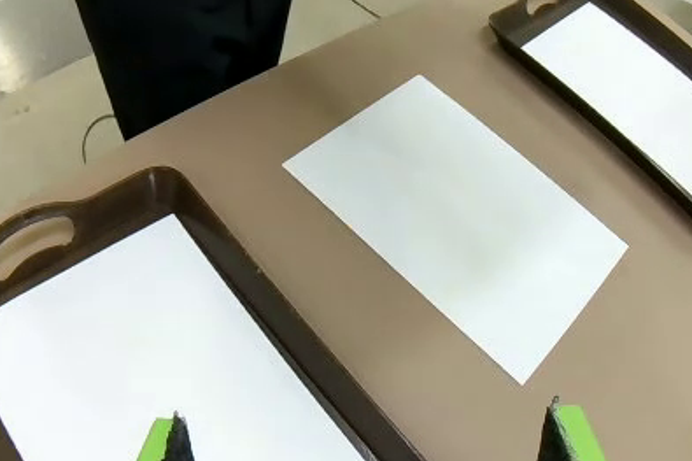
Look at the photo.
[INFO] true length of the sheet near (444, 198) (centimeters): 29
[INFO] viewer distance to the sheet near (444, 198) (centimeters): 60
